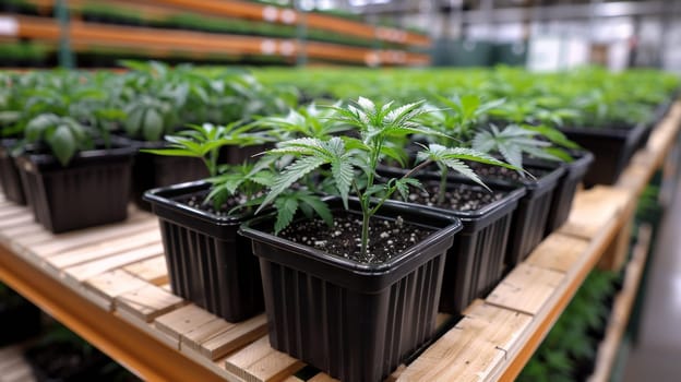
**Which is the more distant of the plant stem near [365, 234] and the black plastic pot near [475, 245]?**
black plastic pot

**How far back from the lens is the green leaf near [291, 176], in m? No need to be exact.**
0.40

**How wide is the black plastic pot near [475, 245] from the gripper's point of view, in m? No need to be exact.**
0.11

